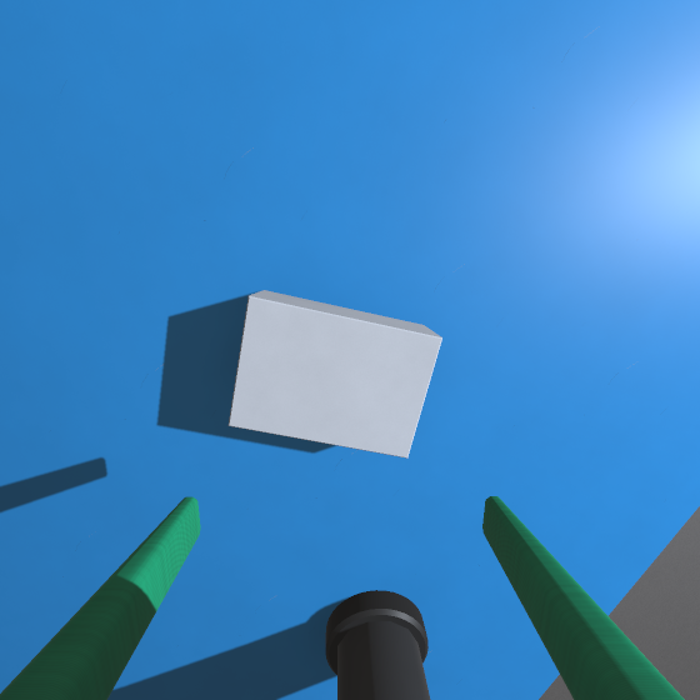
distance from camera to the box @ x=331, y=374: 21.0 cm
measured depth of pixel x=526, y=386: 26.8 cm
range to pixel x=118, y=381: 25.4 cm
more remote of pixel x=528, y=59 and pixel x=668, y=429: Pixel x=668, y=429
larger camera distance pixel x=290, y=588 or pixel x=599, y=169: Pixel x=290, y=588
